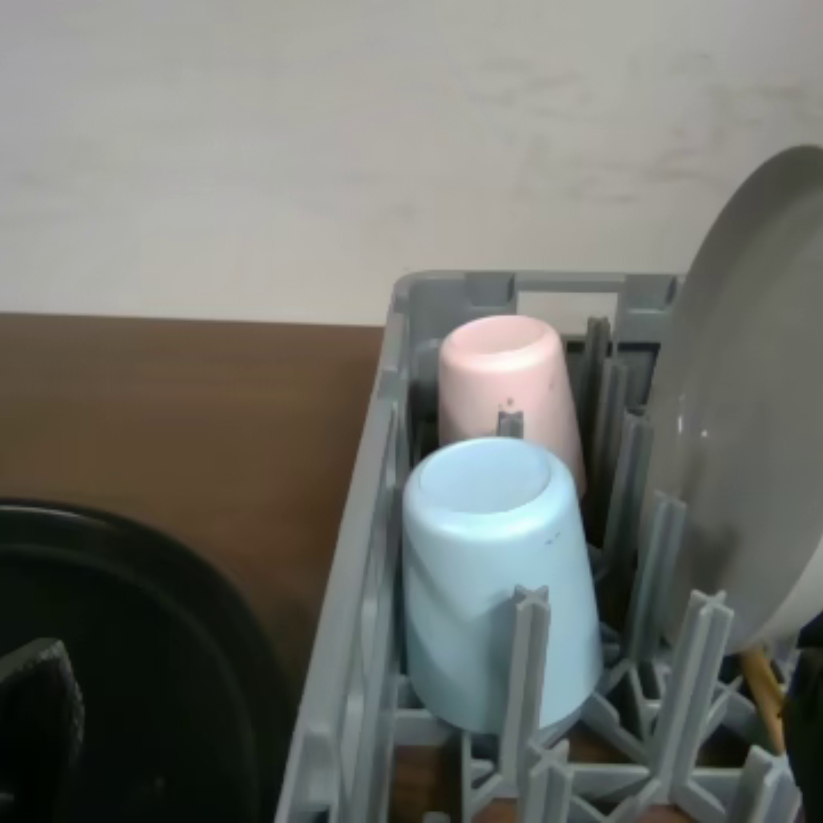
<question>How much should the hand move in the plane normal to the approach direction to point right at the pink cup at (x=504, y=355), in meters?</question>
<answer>right: 0.032m; down: 0.044m</answer>
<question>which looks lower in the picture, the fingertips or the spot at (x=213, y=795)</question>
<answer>the spot at (x=213, y=795)</answer>
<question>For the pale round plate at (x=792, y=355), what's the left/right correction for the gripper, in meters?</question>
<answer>right: 0.132m</answer>
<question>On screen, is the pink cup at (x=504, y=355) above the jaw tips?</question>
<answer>yes</answer>
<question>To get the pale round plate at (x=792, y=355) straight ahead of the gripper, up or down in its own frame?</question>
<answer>down</answer>
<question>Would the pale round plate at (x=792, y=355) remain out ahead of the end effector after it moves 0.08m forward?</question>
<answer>yes</answer>
